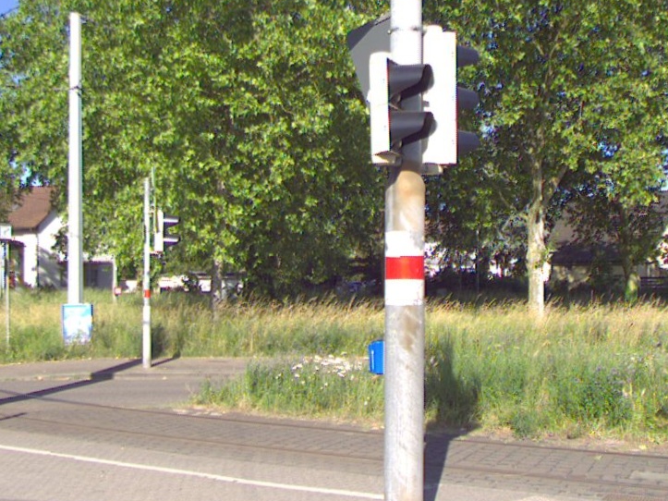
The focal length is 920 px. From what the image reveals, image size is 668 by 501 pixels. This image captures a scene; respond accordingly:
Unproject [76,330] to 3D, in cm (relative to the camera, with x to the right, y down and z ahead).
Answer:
(-566, 169, 1966)

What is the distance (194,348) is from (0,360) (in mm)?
4084

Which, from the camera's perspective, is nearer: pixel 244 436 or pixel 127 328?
pixel 244 436

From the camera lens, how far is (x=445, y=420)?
1063cm

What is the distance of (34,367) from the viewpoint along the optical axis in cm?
1717

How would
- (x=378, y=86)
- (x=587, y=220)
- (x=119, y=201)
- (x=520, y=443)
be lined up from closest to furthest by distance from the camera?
(x=378, y=86) < (x=520, y=443) < (x=119, y=201) < (x=587, y=220)

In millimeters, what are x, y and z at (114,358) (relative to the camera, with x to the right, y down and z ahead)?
(-4480, 2103, 18232)

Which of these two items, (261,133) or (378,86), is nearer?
(378,86)

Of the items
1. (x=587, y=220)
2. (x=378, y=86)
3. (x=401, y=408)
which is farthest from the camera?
(x=587, y=220)

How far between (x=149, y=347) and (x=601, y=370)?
396 inches

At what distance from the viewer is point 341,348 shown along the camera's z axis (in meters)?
20.5

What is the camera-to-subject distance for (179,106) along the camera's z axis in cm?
2360

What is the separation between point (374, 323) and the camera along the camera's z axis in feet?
68.3

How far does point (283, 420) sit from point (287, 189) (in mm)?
13722

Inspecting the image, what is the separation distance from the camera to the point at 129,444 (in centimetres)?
899

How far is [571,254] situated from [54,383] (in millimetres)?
58426

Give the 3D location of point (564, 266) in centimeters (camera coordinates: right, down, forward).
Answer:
(1707, 124, 6994)

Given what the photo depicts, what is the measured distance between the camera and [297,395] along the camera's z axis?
11.9m

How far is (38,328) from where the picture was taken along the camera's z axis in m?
20.7

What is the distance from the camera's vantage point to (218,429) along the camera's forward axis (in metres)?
10.1

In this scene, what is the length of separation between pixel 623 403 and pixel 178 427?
4883 millimetres

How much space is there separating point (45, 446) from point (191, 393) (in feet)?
12.5
